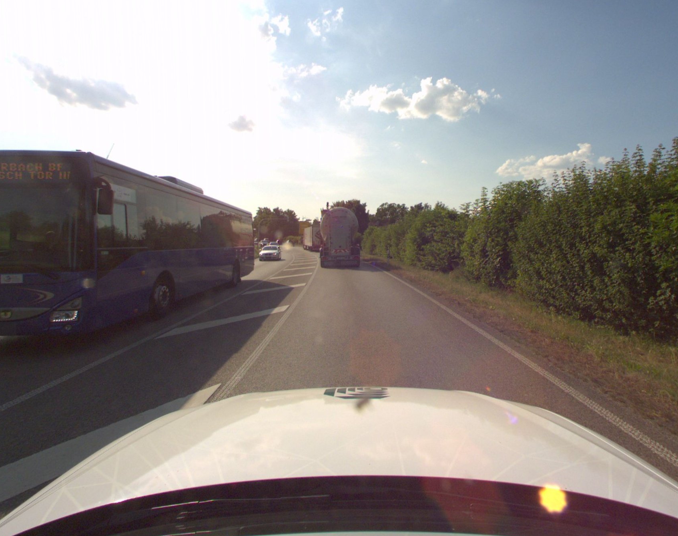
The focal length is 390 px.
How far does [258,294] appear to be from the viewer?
1215cm

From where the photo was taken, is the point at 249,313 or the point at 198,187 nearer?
the point at 249,313

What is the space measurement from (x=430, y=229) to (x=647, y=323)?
48.2ft

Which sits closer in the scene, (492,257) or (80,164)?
(80,164)

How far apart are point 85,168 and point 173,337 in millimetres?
3193

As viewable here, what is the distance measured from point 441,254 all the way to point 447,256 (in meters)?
0.69

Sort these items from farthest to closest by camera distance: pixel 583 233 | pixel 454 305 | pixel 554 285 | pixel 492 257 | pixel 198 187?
1. pixel 492 257
2. pixel 198 187
3. pixel 454 305
4. pixel 554 285
5. pixel 583 233

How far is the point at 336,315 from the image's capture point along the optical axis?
8.33 m

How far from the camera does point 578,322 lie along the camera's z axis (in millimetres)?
7271

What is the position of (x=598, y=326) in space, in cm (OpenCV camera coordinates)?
(475, 104, 707)

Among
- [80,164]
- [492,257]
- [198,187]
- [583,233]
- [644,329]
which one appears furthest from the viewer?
[492,257]

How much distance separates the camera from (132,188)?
678 centimetres

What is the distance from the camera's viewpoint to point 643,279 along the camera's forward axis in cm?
617

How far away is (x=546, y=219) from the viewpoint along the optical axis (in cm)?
904

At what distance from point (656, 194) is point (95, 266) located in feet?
30.5

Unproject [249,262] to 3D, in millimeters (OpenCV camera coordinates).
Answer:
(-3705, -239, 16333)

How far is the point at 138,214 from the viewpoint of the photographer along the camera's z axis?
6.73 meters

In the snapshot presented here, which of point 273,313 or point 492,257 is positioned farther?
point 492,257

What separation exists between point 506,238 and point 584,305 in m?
4.58

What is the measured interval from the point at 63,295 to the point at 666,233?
30.5 feet

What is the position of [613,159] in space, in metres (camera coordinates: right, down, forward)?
(5.81, -2.27, 7.90)

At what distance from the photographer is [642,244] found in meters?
6.16

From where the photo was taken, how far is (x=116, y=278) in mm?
6596
